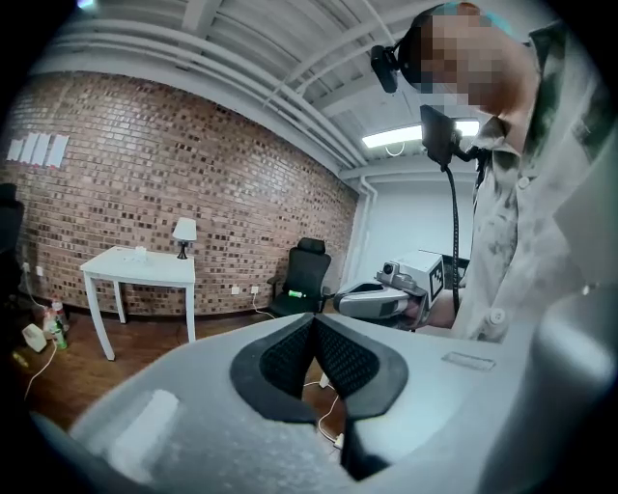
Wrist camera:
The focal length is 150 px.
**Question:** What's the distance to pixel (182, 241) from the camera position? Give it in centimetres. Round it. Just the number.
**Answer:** 110

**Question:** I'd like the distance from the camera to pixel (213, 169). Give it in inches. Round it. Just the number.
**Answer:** 46

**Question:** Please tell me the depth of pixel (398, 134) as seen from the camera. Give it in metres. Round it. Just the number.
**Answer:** 1.07

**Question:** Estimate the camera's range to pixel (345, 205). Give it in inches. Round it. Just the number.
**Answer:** 106

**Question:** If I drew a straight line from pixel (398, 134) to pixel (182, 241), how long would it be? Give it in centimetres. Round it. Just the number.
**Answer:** 227

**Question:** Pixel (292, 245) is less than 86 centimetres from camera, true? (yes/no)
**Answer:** no

